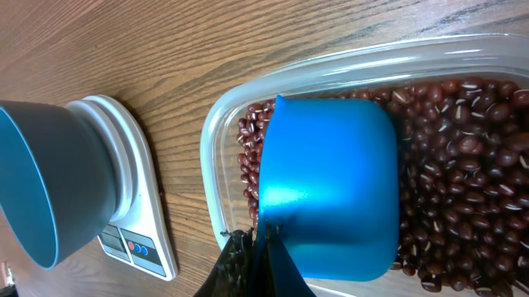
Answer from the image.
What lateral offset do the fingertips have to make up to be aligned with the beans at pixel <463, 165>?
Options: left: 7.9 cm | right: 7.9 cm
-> right: 7.9 cm
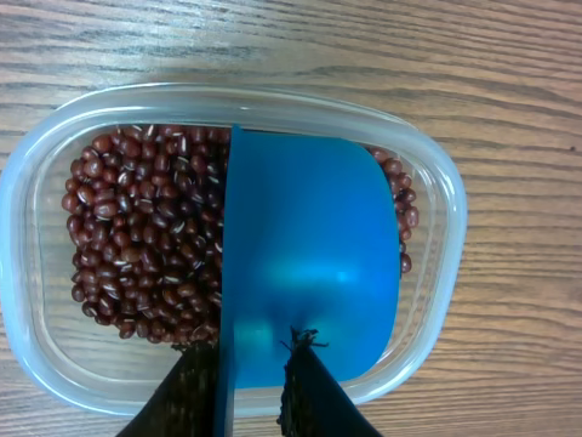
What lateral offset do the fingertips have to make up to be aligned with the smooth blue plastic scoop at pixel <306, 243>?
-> Right: 1.2 cm
